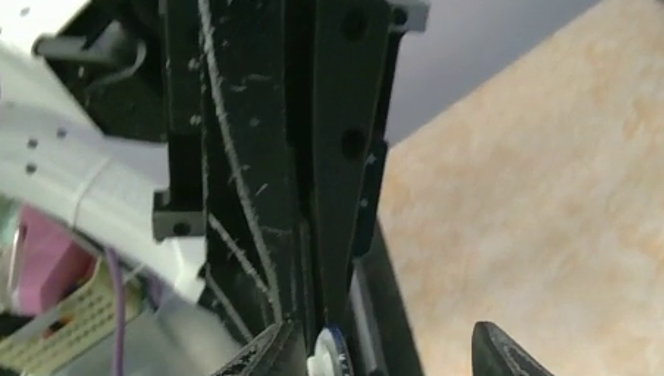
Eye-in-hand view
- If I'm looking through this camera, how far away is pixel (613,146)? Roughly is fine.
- About 53 centimeters
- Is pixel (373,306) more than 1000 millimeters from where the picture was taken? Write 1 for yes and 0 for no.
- 0
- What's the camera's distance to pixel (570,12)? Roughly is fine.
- About 76 centimeters
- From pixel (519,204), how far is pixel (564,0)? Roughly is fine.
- About 32 centimeters
